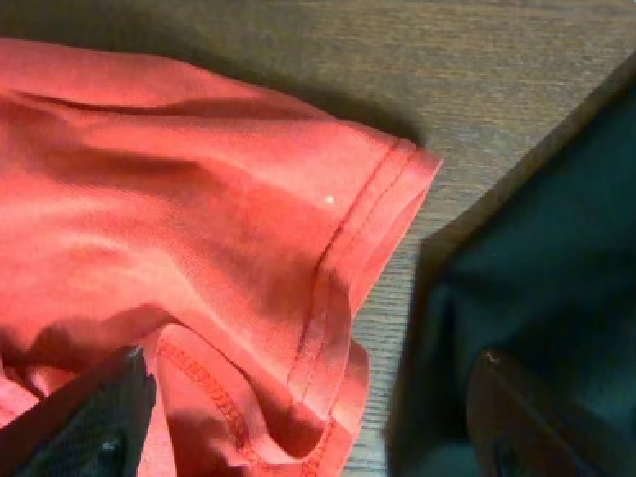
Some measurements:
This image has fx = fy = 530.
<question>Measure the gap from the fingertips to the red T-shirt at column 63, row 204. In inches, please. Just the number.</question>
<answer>4.3</answer>
